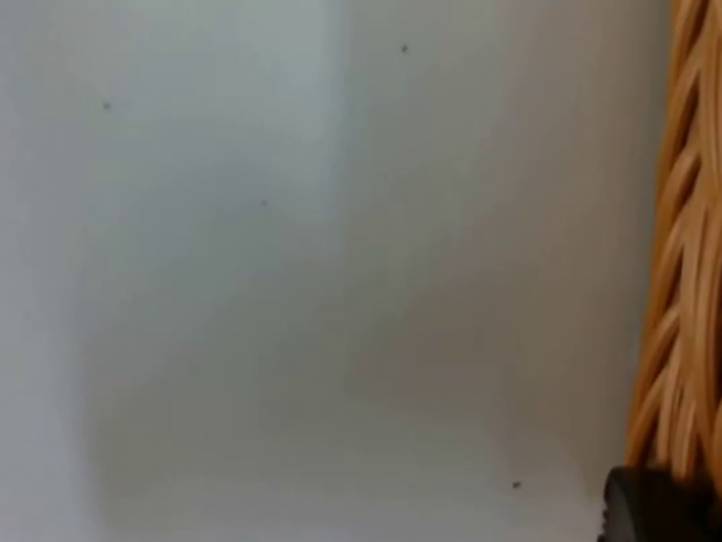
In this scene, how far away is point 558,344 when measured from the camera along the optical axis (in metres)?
0.12

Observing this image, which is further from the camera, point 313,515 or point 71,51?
point 313,515

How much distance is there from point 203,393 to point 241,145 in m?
0.03

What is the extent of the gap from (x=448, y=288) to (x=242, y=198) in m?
0.03

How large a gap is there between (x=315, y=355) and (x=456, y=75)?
1.63 inches

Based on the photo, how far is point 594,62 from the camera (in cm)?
11.4

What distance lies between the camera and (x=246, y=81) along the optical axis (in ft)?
0.33

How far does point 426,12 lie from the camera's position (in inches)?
4.13

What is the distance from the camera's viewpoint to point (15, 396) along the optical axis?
0.10m

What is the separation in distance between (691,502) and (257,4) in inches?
3.29

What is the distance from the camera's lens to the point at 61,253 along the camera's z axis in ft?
0.32

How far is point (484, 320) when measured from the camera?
4.67 inches

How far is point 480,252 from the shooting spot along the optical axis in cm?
11.6

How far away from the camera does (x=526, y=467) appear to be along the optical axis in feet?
0.42

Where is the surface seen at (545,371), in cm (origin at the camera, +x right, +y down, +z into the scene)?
(2.8, 1.5, 12.4)

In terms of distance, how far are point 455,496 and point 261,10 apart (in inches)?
2.94

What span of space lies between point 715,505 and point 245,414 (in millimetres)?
62

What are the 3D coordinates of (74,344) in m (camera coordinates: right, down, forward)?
(-0.035, 0.009, 0.101)

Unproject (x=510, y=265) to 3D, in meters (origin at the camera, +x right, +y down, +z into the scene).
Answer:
(0.021, -0.001, 0.118)
